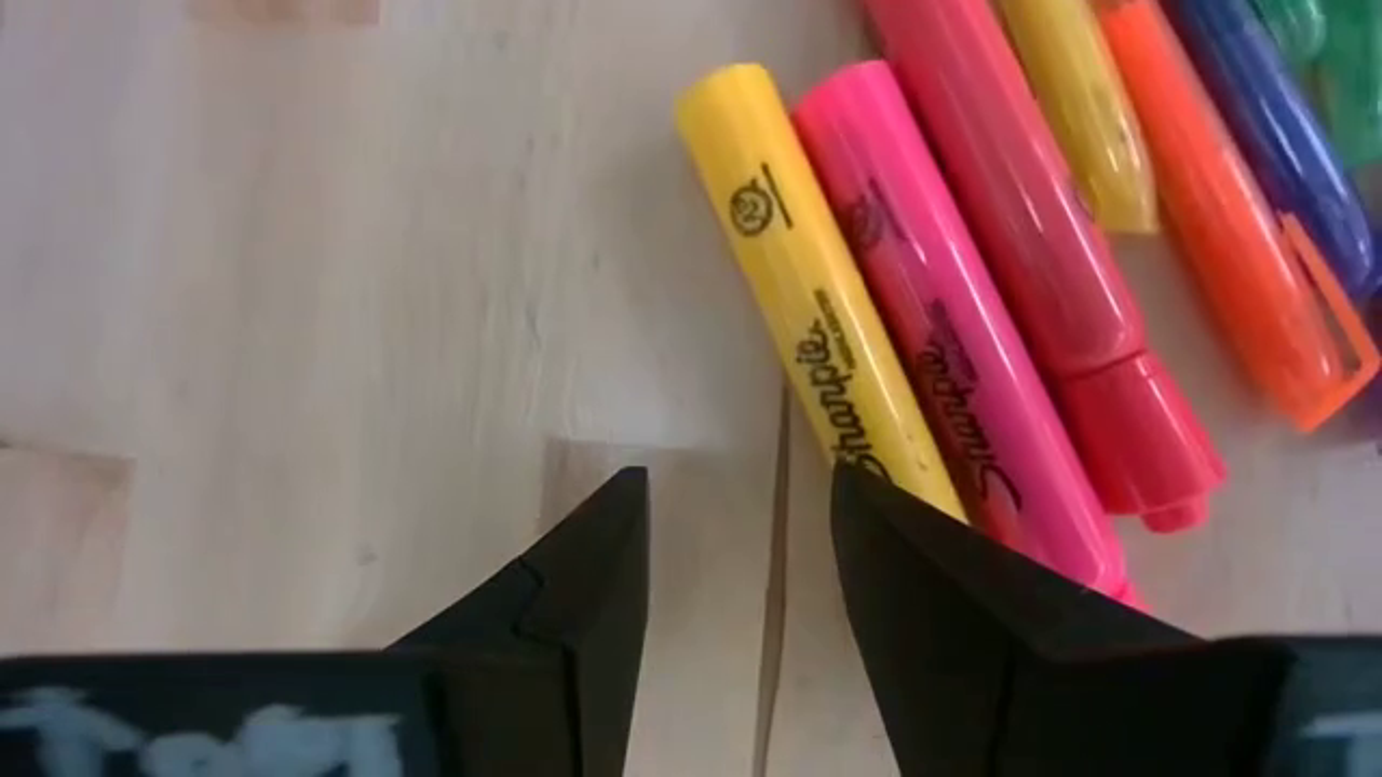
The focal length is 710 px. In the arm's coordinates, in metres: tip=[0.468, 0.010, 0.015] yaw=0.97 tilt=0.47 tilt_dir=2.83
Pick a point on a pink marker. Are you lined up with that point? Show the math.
Pink marker: at (931, 355)
Where the gripper would land: (759, 493)
Error right in the picture ≈ 0.028 m
Error up in the picture ≈ 0.023 m
Picture right, in the arm's axes = (cos(yaw), sin(yaw)) = (cos(0.97), sin(0.97)) = (0.565, 0.825)
Picture up, in the arm's axes = (-sin(yaw), cos(yaw)) = (-0.825, 0.565)
Move = error right × picture right + error up × picture up = 0.028 × (0.565, 0.825) + 0.023 × (-0.825, 0.565) = (-0.003, 0.036) m
Target = tip + move = (0.468, 0.010) + (-0.003, 0.036) = (0.465, 0.046) m
Length of the move = √((-0.003)² + 0.036²) = 0.036 m
Lined up (within 0.02 m)? 0.036 ≥ 0.02, so no
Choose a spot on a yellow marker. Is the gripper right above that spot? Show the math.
Yellow marker: at (817, 335)
Where the gripper would land: (759, 493)
Error right in the picture ≈ 0.010 m
Error up in the picture ≈ 0.026 m
Picture right, in the arm's axes = (cos(yaw), sin(yaw)) = (cos(0.97), sin(0.97)) = (0.565, 0.825)
Picture up, in the arm's axes = (-sin(yaw), cos(yaw)) = (-0.825, 0.565)
Move = error right × picture right + error up × picture up = 0.010 × (0.565, 0.825) + 0.026 × (-0.825, 0.565) = (-0.016, 0.023) m
Target = tip + move = (0.468, 0.010) + (-0.016, 0.023) = (0.452, 0.033) m
Length of the move = √((-0.016)² + 0.023²) = 0.028 m
Lined up (within 0.02 m)? 0.028 ≥ 0.02, so no
